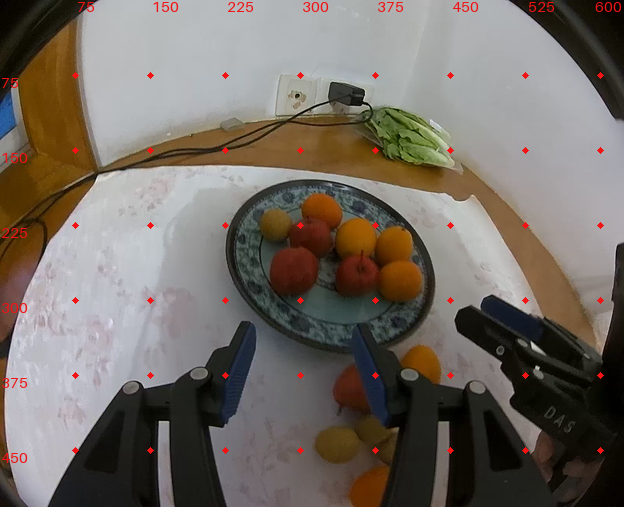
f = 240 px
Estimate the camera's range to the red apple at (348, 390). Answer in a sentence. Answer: The range from the camera to the red apple at (348, 390) is 11.2cm.
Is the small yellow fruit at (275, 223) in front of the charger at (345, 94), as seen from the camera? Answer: Yes
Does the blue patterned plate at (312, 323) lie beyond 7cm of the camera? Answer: Yes
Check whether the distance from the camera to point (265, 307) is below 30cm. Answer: Yes
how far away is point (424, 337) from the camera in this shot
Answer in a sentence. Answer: The estimated depth of point (424, 337) from the camera is 16.9cm.
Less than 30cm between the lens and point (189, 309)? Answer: Yes
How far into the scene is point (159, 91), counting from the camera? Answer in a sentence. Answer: The distance between the camera and point (159, 91) comes out to 23.3cm.
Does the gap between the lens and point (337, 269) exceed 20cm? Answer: No
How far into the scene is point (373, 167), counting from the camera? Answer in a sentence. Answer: From where the picture was taken, point (373, 167) is about 33.5cm away.
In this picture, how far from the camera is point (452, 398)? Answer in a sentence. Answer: From where the picture was taken, point (452, 398) is about 6.1cm away.
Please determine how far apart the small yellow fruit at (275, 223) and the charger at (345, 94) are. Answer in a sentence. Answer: The segment joining the small yellow fruit at (275, 223) and the charger at (345, 94) has a length of 37.4cm.
